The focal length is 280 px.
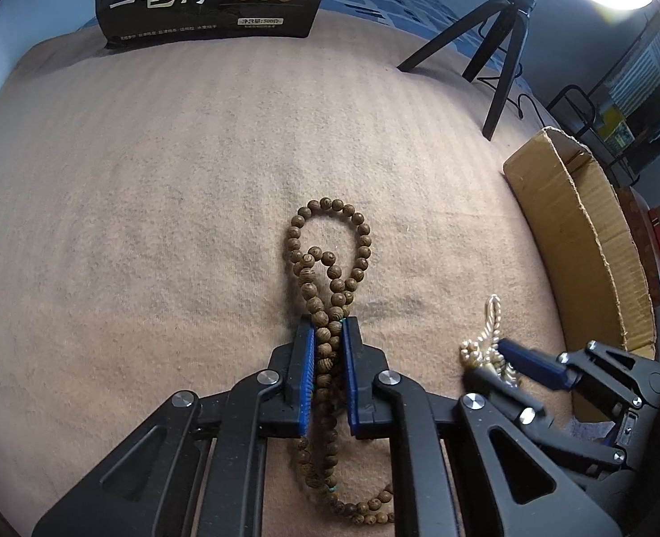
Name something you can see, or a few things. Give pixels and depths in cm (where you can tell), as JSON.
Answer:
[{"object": "tan blanket", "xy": [145, 222], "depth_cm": 11.8}, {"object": "brown wooden bead necklace", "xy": [325, 258]}, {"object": "pearls", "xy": [488, 330], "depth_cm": 14.7}]

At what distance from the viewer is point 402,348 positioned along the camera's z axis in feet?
0.428

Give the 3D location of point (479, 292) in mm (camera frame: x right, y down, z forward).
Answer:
(93, 16, 155)

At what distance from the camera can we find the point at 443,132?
0.205 m

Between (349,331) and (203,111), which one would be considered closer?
(349,331)

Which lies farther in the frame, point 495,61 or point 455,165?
point 495,61

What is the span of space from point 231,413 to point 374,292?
0.093m

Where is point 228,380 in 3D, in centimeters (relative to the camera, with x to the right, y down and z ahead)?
(-4.3, 4.9, 10.6)

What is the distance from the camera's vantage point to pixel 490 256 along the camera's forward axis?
0.167 m

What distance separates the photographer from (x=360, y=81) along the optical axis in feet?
0.664

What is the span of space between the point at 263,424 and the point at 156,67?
0.270 meters

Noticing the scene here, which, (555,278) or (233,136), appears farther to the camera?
(555,278)

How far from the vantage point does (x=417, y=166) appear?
17.8cm

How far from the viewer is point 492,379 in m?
0.121

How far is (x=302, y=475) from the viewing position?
9.8 centimetres

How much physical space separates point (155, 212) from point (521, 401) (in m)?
0.210

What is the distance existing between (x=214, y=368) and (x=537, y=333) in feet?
0.684

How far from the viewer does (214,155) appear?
0.463 ft
